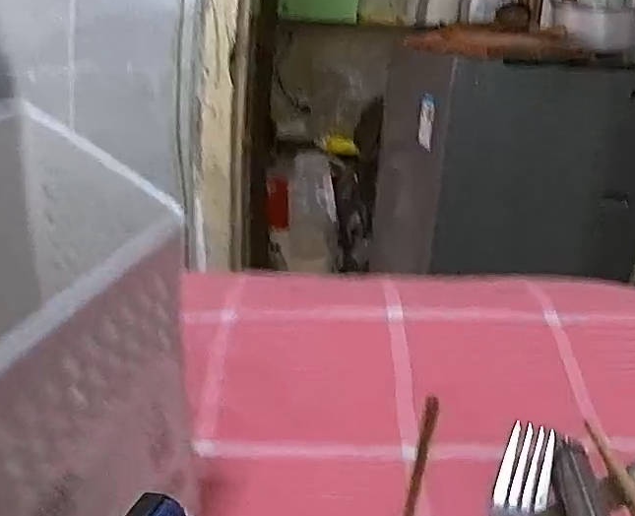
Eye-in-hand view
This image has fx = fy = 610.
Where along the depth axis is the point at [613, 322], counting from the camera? Roughly 14.2 in
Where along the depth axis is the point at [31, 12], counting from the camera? Roughly 24.8 in
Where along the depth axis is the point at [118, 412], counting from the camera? Roughly 6.6 in
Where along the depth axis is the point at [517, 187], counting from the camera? Roughly 43.6 in
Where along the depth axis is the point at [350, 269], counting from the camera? Roughly 69.9 in
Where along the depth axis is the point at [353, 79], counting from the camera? Roughly 74.6 in
